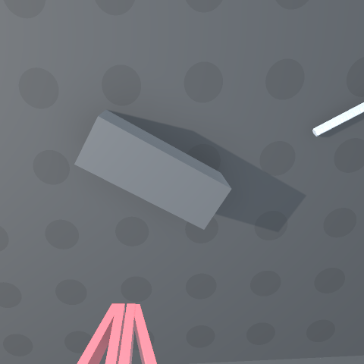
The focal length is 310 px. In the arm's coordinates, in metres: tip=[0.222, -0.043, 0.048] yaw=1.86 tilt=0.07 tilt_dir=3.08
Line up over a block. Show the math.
Block: at (152, 170)
Going straight down, the gripper lands at: (139, 187)
Error right in the image ≈ 0.009 m
Error up in the image ≈ 0.013 m
Image right, in the arm's axes = (cos(yaw), sin(yaw)) = (cos(1.86), sin(1.86)) = (-0.285, 0.958)
Image up, in the arm's axes = (-sin(yaw), cos(yaw)) = (-0.958, -0.285)
Move = error right · image right + error up · image up = 0.009 · (-0.285, 0.958) + 0.013 · (-0.958, -0.285) = (-0.015, 0.005) m
Goal = tip + move = (0.222, -0.043) + (-0.015, 0.005) = (0.207, -0.038) m
Length of the move = √((-0.015)² + 0.005²) = 0.016 m
Lined up to begin with (within 0.02 m)? 0.016 < 0.02, so yes
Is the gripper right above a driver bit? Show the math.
Driver bit: at (358, 109)
Going straight down, the gripper lands at: (139, 187)
Error right in the image ≈ 0.159 m
Error up in the image ≈ 0.051 m
Image right, in the arm's axes = (cos(yaw), sin(yaw)) = (cos(1.86), sin(1.86)) = (-0.285, 0.958)
Image up, in the arm's axes = (-sin(yaw), cos(yaw)) = (-0.958, -0.285)
Move = error right · image right + error up · image up = 0.159 · (-0.285, 0.958) + 0.051 · (-0.958, -0.285) = (-0.094, 0.138) m
Goal = tip + move = (0.222, -0.043) + (-0.094, 0.138) = (0.128, 0.095) m
Length of the move = √((-0.094)² + 0.138²) = 0.167 m
Lined up (within 0.02 m)? 0.167 ≥ 0.02, so no
